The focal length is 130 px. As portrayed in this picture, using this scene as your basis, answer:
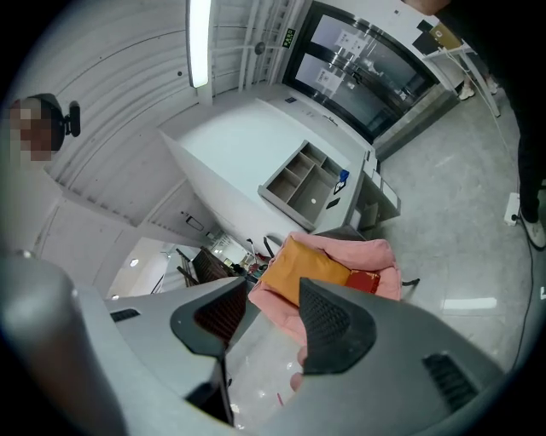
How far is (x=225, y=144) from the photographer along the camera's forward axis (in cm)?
120.8

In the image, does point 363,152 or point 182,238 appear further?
point 182,238

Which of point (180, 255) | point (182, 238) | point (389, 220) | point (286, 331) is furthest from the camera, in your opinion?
point (180, 255)

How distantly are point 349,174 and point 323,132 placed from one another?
1.06 meters

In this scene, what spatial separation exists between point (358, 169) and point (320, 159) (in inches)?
19.80

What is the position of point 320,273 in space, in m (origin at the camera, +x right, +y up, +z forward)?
(0.278, -0.340, 0.708)

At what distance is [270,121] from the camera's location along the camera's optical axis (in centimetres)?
146.4

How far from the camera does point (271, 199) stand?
3.564 feet

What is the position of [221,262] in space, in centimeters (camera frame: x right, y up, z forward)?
(-210.8, -185.6, 484.3)

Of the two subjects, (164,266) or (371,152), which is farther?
(164,266)

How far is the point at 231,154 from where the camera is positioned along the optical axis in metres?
1.19

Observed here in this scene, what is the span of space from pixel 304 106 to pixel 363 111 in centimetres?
114.6

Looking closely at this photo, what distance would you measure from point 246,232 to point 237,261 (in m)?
3.52

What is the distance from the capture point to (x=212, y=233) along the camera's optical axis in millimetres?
5393

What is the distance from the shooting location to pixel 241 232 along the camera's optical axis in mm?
2903

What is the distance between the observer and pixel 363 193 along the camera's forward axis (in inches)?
45.64

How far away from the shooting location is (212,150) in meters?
1.15

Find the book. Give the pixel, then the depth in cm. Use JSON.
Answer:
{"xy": [365, 280], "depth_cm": 54.4}
